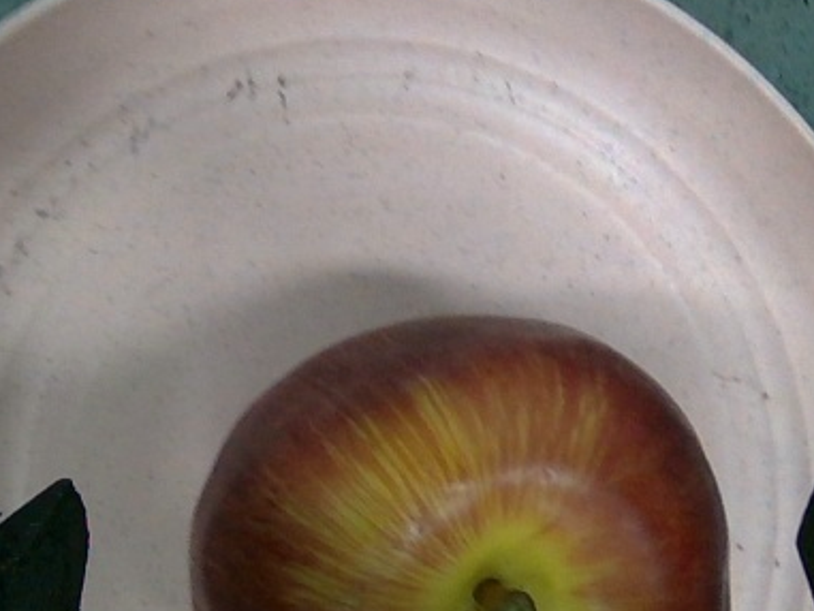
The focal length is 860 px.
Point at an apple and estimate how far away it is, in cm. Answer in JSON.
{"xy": [462, 562], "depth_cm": 10.4}
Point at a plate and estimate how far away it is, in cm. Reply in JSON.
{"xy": [276, 135], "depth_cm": 17.6}
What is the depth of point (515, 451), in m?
0.106
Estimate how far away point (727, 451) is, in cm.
19.0
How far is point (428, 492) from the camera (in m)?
0.104
